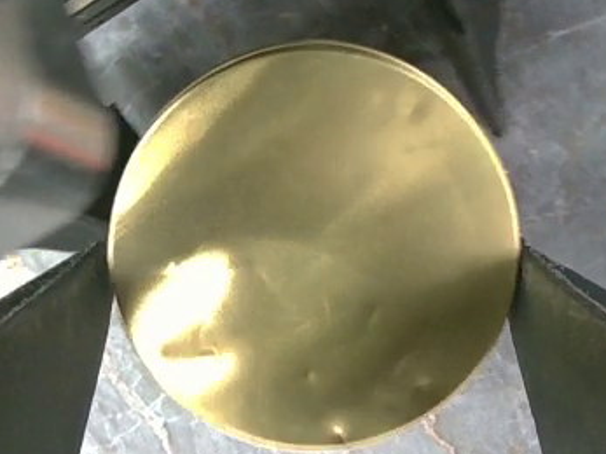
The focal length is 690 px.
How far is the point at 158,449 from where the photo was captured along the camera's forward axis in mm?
246

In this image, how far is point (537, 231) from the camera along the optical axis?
0.201 metres

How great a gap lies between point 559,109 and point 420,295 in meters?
0.089

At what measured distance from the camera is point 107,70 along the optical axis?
0.693 feet

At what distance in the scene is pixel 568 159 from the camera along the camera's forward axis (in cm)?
19.3

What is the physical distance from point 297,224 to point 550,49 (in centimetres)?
10.2

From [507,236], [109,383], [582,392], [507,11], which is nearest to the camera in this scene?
[582,392]

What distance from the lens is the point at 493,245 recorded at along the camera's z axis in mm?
131

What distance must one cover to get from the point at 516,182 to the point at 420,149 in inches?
3.21

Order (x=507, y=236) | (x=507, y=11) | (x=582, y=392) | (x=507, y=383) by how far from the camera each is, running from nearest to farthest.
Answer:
(x=582, y=392), (x=507, y=236), (x=507, y=11), (x=507, y=383)

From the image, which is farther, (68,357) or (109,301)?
(109,301)

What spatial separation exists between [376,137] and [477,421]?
0.425ft

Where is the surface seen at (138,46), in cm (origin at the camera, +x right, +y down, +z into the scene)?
(-5.0, -5.6, 20.7)

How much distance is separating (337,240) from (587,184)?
9.9cm

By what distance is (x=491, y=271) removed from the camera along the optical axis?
13.2cm

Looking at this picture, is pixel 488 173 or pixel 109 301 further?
pixel 109 301

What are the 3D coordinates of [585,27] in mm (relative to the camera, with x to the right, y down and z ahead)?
(78, -55, 183)

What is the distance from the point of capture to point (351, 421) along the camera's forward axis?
0.460 feet

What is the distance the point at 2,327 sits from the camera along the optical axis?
0.104 m

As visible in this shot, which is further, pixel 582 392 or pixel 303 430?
pixel 303 430

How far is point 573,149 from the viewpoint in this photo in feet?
0.631

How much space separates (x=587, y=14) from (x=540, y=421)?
11.3 cm

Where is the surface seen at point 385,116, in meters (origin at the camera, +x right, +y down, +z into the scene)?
(0.015, -0.021, 0.126)
